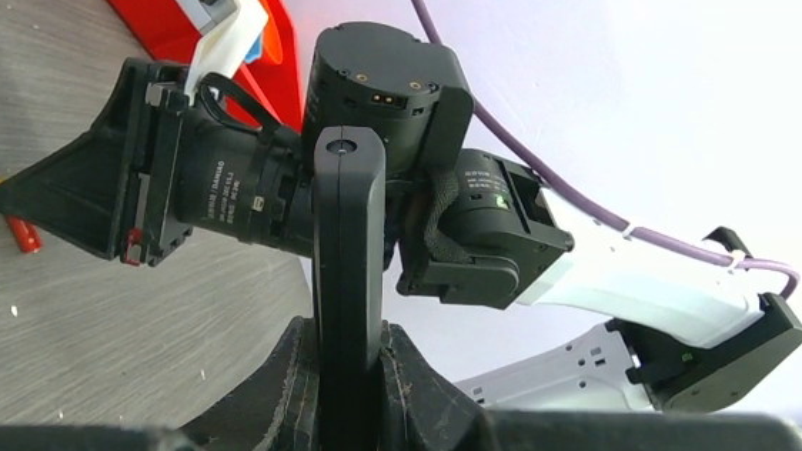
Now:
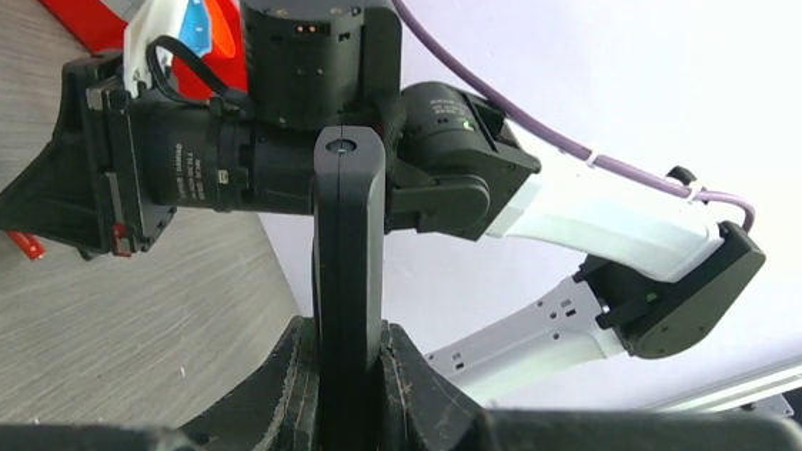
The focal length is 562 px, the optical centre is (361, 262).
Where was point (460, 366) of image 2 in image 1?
[481, 401]
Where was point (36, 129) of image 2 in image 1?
[85, 121]
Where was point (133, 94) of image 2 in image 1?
[190, 101]
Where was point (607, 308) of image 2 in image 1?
[638, 363]
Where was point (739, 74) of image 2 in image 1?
[789, 129]
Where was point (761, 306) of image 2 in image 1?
[789, 366]
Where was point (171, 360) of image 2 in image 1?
[193, 362]
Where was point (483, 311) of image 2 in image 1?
[502, 341]
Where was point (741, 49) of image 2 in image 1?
[793, 103]
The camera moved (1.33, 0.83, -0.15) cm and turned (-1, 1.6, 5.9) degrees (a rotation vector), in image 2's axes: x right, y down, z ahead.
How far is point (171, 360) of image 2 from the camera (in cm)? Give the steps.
Match in image 1: (193, 362)
Lens distortion: small
With the camera's turn undone = (193, 362) rotated by (1, -1.6, -5.9) degrees = (187, 370)
Shift in x = 187 - 171 = 16 px
Pixels from centre = 187 - 361 = -174 px
Depth = (focal length * move right - pixels from centre * move ahead) / shift = (562 * 1.33 - (-174) * (-0.15)) / 16 = (747.46 - 26.1) / 16 = 721.36 / 16 = 45.1 cm
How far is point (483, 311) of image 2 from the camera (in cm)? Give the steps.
Match in image 1: (502, 341)
Lens distortion: small
With the camera's turn undone = (502, 341) rotated by (1, -1.6, -5.9) degrees = (492, 317)
Shift in x = 492 - 483 = 9 px, too small to triangulate
Estimated depth ≈ 83.3 cm
